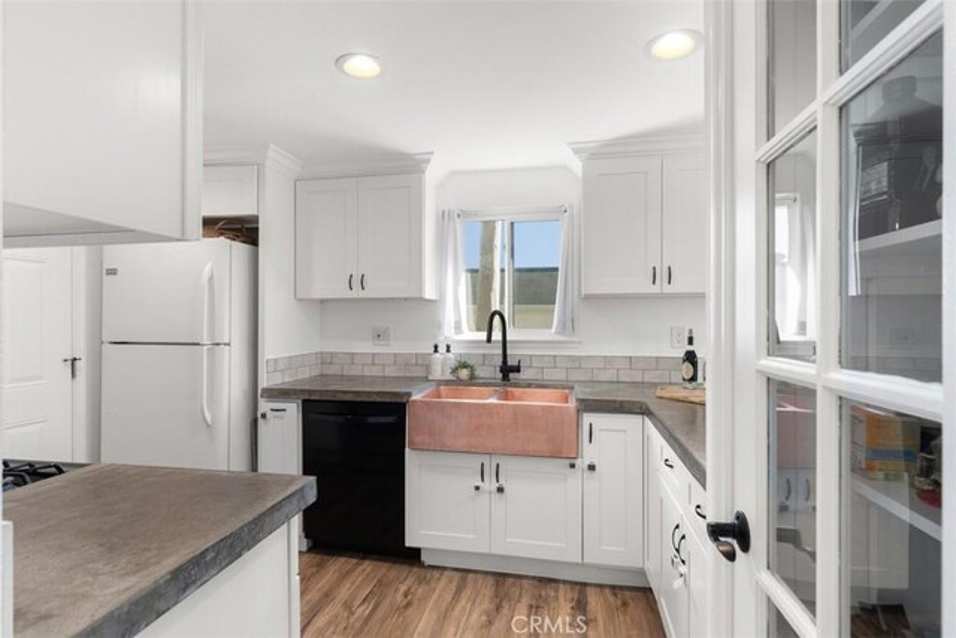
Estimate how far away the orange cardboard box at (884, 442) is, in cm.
51.8
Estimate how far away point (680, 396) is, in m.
2.311
